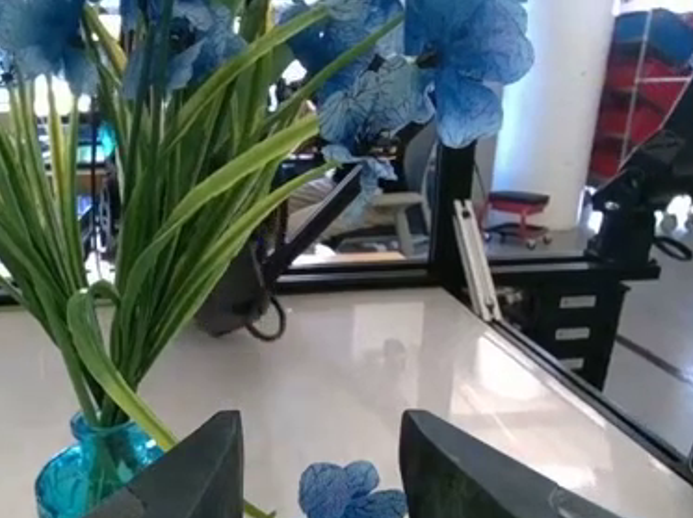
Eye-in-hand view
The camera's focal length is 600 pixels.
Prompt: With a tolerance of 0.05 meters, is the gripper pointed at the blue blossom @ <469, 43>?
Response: nope

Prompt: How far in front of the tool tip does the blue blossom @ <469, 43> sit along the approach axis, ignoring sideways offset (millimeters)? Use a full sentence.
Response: The approach depth from the fingertips to the blue blossom @ <469, 43> is about 38 millimeters.

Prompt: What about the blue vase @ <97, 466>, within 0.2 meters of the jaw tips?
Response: yep

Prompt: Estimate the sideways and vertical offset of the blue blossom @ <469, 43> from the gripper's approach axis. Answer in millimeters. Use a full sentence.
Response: To line the gripper up with the blue blossom @ <469, 43> in its own frame, it should move 31 millimeters right and 70 millimeters up.

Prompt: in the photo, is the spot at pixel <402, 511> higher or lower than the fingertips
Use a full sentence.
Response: The spot at pixel <402, 511> is lower in the photo.

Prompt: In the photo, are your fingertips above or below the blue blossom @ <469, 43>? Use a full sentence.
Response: In the photo, the fingertips are below the blue blossom @ <469, 43>.

